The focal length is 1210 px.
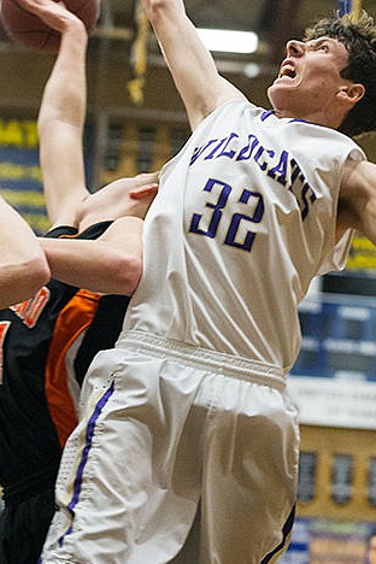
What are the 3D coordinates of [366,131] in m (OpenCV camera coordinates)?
(0.53, -0.45, 3.60)

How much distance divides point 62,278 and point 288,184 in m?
0.66

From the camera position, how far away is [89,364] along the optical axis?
3341mm

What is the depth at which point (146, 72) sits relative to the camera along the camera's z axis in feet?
42.3

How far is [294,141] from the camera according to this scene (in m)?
3.23

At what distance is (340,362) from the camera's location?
38.2ft

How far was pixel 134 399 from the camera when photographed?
9.58ft

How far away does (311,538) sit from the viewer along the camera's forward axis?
1138cm

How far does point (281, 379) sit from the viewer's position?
3119mm

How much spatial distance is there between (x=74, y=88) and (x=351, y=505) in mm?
8205

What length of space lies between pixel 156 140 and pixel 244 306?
31.7 feet

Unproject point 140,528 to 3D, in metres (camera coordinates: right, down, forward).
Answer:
(-0.11, 0.59, 2.89)

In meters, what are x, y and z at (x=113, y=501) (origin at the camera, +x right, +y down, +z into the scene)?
(-0.17, 0.52, 2.85)

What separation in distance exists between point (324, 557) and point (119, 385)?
878cm

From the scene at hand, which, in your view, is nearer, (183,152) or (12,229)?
(12,229)

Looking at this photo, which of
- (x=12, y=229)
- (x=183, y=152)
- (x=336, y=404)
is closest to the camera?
(x=12, y=229)

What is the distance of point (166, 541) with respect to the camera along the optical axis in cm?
292

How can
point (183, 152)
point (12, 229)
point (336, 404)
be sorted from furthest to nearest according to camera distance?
point (336, 404), point (183, 152), point (12, 229)

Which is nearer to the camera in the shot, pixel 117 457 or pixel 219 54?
pixel 117 457

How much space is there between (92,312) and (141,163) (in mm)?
9243

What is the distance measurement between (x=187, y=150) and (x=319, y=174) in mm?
390

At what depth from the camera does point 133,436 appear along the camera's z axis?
2909 millimetres

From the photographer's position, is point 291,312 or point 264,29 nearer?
point 291,312
